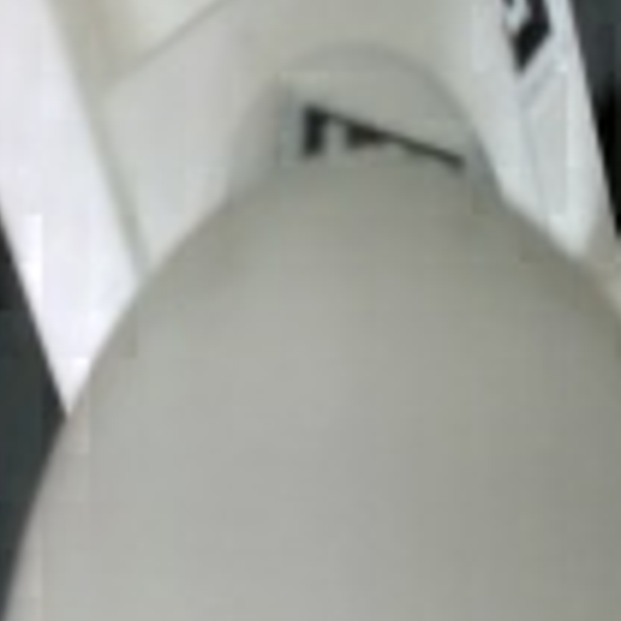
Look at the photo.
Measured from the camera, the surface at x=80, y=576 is 2.8 in away.
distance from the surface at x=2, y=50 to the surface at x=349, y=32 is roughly 2.8 in
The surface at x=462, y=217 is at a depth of 3.0 in.
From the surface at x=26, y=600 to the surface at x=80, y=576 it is 0.3 in.
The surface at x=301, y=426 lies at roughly 2.8 in from the camera.
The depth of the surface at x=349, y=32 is 5.2 in.
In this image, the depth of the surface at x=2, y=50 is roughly 6.7 in.
